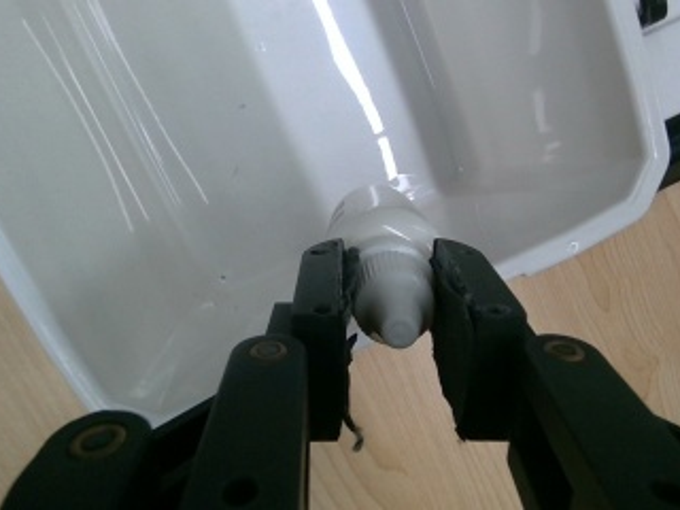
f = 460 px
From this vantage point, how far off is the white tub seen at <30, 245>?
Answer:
Approximately 125 millimetres
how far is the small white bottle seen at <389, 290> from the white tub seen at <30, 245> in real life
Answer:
Approximately 98 millimetres
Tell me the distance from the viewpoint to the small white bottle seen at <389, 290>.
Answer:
Approximately 96 millimetres
